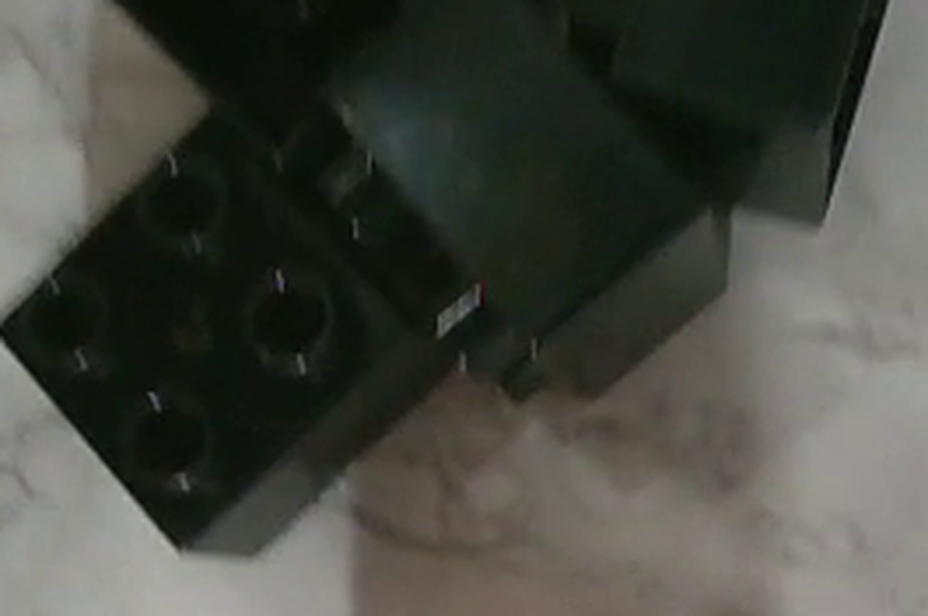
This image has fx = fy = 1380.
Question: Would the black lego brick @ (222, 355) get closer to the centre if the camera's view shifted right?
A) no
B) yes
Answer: A

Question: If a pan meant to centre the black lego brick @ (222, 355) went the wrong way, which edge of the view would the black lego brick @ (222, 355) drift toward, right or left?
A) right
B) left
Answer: B

